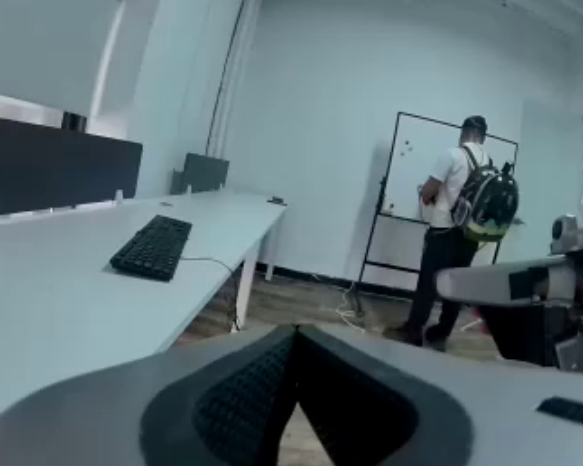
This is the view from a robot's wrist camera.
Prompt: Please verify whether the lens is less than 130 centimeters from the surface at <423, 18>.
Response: no

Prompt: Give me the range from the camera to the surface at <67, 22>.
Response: 65 centimeters

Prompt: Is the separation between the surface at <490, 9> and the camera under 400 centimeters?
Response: yes

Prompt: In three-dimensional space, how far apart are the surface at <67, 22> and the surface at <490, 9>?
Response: 367 centimeters

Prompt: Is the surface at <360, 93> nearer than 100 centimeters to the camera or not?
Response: no

